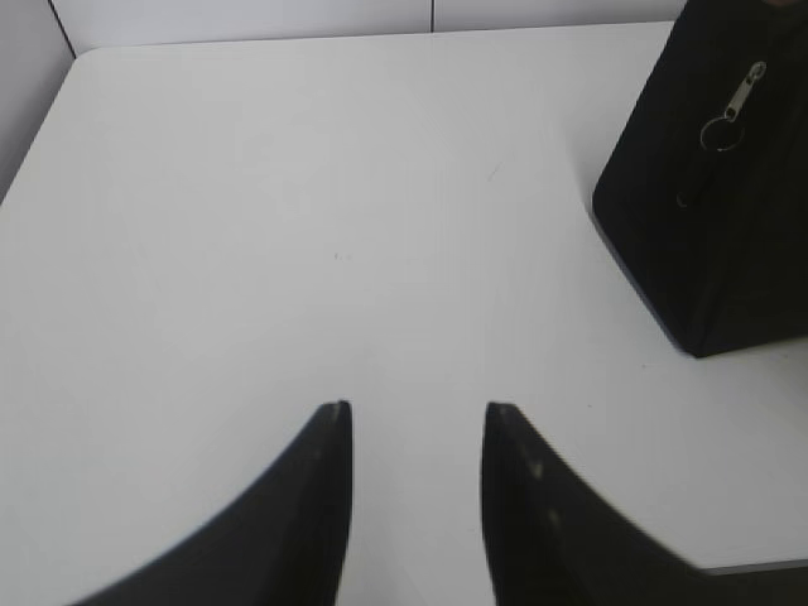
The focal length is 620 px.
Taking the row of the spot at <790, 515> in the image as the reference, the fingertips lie above it.
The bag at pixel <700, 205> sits 30.3 centimetres from the gripper's fingertips.
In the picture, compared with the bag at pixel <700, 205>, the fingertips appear lower.
